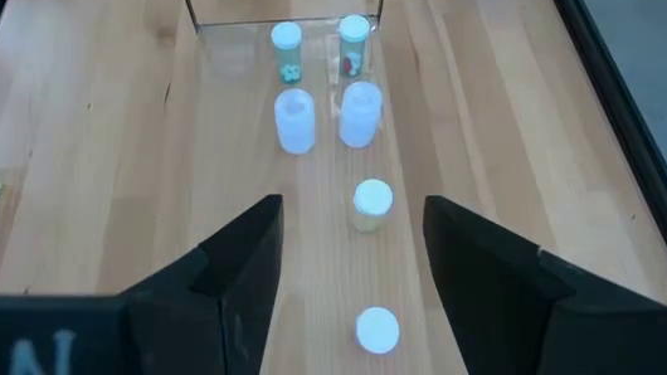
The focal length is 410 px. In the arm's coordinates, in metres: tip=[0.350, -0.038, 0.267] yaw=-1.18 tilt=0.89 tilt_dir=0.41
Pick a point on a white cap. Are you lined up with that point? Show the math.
White cap: pixel (378, 324)
Where the gripper would land if it went straight down: (336, 321)
Gap right in the picture ≈ 0.025 m
Gap up in the picture ≈ -0.008 m
Picture right, in the arm's axes = (cos(yaw), sin(yaw)) = (cos(-1.18), sin(-1.18)) = (0.381, -0.925)
Picture up, in the arm's axes = (-sin(yaw), cos(yaw)) = (0.925, 0.381)
Move = gap right * picture right + gap up * picture up = 0.025 * (0.381, -0.925) + (-0.008) * (0.925, 0.381) = (0.002, -0.026) m
New position = tip + move = (0.350, -0.038) + (0.002, -0.026) = (0.352, -0.064) m
Distance to move = sqrt(0.002^2 + (-0.026)^2) = 0.026 m
Lined up (within 0.02 m)? 0.026 >= 0.02, so no
